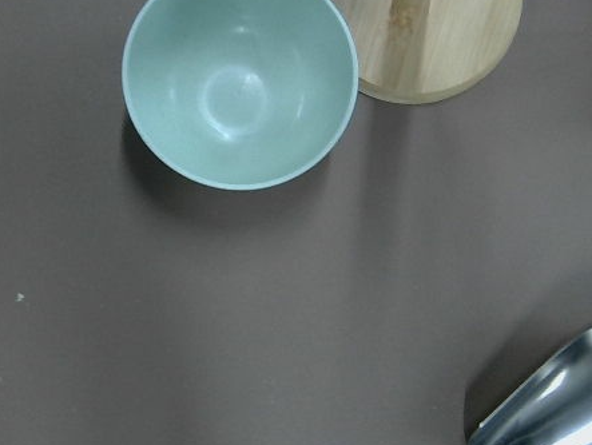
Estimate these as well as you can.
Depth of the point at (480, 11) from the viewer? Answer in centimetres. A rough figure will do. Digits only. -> 41
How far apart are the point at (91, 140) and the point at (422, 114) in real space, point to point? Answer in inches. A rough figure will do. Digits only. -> 9
